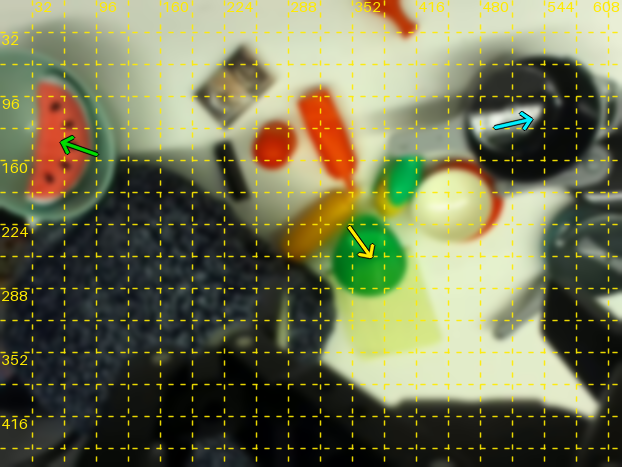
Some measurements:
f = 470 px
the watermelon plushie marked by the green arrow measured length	4.5 inches
